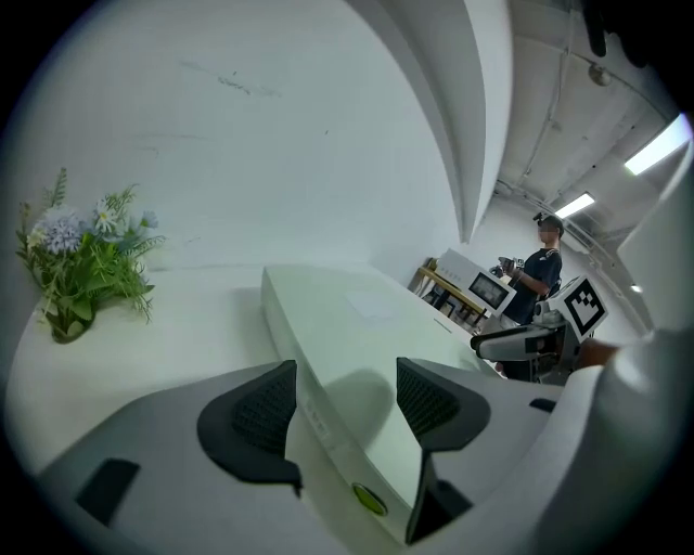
[request] Estimate the distance that separates the spot at pixel x=249, y=331 and the spot at pixel x=235, y=159. In meters, please. Round it.
[reply] 0.24 metres
[request] depth check: the spot at pixel x=472, y=255 vs the spot at pixel x=235, y=159, which is farther
[reply] the spot at pixel x=472, y=255
[request] Which of the spot at pixel x=249, y=331 or the spot at pixel x=448, y=271 is the shorter distance from the camera?
[reply] the spot at pixel x=249, y=331
[request] depth from camera for the spot at pixel x=415, y=198
In meters, please. Round it.
[reply] 0.63 metres
[request] Would the spot at pixel x=389, y=142 be more than 0.6 metres from the camera in this shot? Yes or no?
[reply] no
[request] What distance is the spot at pixel x=381, y=217 from the camera at, in meters? Round it.
[reply] 0.53 metres
